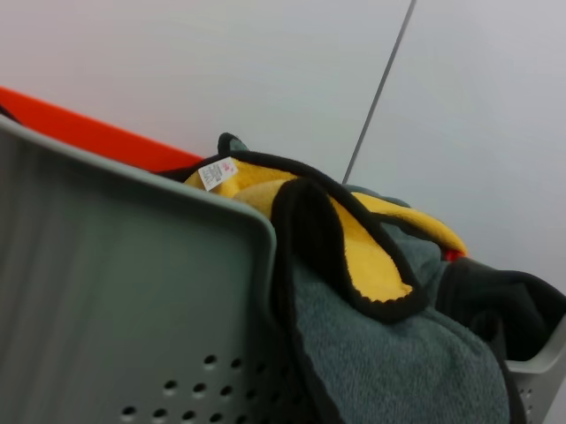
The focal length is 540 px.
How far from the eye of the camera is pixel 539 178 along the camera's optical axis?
531mm

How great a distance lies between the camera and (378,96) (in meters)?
0.475

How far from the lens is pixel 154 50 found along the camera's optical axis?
0.415 metres

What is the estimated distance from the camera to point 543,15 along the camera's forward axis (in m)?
0.497

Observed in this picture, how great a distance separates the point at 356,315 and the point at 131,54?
0.982 ft

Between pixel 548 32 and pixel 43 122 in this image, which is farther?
pixel 548 32

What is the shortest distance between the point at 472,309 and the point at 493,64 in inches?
11.22

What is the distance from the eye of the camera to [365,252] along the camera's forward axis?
262mm

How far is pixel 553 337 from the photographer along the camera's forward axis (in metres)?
0.282

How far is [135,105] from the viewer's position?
41.8cm

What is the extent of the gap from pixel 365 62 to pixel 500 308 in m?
0.252

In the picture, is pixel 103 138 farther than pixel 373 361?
Yes

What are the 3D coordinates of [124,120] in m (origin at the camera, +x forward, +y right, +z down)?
(0.416, -0.117, -0.072)

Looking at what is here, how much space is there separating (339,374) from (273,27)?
1.090ft

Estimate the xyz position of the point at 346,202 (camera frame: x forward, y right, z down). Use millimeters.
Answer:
(288, 37, -6)

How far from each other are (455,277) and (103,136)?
26.3cm

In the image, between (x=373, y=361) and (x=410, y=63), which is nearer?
(x=373, y=361)

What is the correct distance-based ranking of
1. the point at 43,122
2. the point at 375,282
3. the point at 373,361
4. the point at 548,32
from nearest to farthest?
the point at 373,361
the point at 375,282
the point at 43,122
the point at 548,32

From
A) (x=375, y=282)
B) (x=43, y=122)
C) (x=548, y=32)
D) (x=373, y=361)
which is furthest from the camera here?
(x=548, y=32)

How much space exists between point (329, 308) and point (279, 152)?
28.1 centimetres

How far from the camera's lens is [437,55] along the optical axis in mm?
482

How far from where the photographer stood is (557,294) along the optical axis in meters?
0.307

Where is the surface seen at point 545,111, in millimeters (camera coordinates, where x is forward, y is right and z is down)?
(518, 255, -98)
